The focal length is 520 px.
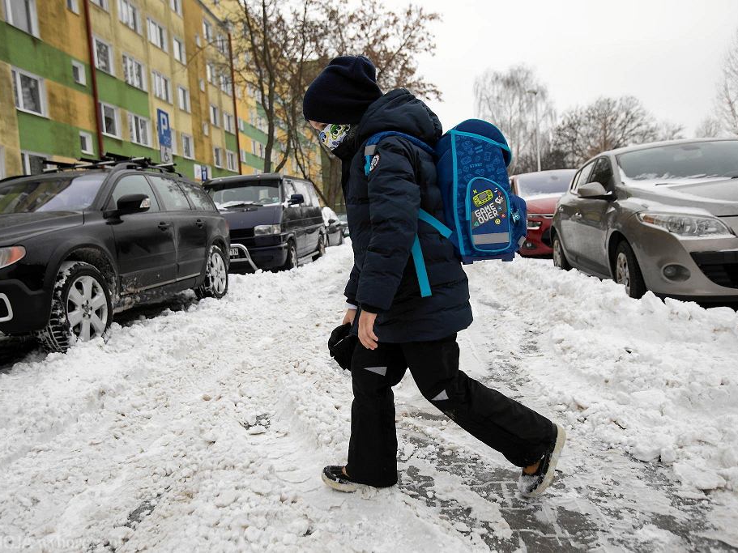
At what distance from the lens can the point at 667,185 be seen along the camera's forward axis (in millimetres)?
5265

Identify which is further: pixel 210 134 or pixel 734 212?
pixel 210 134

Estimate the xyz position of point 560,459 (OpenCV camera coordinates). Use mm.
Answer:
(921, 880, 2519)

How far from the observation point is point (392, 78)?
26355 mm

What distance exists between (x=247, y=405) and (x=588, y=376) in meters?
2.22

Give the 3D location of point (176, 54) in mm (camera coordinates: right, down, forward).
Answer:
(-10485, -12059, 27890)

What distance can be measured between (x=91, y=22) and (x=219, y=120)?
567 inches

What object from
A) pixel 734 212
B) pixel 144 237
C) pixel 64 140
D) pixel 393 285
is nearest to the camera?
pixel 393 285

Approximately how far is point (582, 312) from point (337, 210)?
3164 cm

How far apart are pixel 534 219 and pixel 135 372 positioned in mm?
8029

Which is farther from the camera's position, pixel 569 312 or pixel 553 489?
pixel 569 312

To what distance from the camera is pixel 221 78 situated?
33.6 metres

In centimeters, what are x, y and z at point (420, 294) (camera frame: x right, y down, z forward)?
(20, 7, 206)

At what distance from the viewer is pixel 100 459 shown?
103 inches

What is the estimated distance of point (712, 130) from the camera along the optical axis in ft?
120

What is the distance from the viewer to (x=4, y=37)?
50.9 ft

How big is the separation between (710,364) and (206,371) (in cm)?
343

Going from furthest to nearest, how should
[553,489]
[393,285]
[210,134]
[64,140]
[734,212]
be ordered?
[210,134] → [64,140] → [734,212] → [553,489] → [393,285]

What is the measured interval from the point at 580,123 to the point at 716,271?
55213 mm

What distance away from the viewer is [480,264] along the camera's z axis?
10237mm

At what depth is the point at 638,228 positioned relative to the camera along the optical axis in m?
5.02

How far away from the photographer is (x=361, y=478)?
2.17 metres

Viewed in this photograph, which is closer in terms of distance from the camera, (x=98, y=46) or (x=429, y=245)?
(x=429, y=245)
